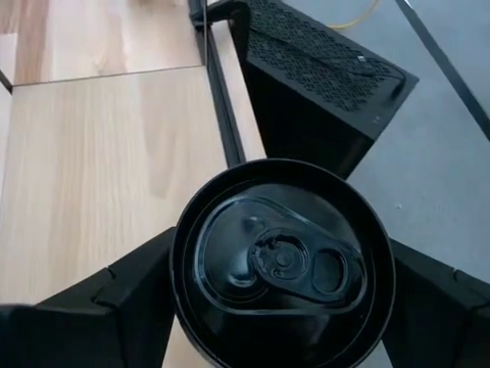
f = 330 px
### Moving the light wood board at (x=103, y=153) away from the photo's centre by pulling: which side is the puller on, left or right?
Left

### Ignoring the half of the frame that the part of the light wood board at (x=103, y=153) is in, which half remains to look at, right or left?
Right

